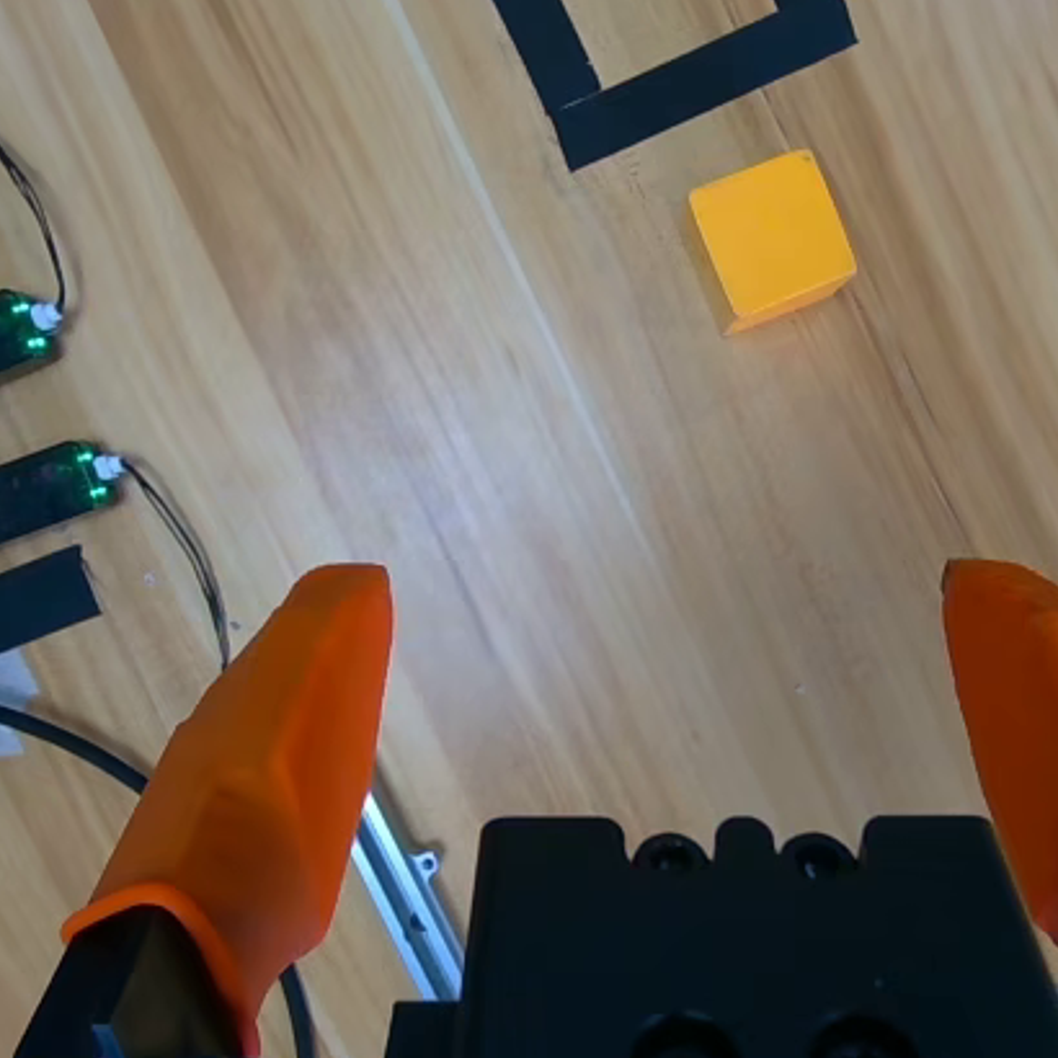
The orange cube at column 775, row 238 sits 29 centimeters from the camera.
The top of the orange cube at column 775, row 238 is 4 centimeters above the table.
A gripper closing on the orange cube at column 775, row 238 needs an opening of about 4 centimeters.
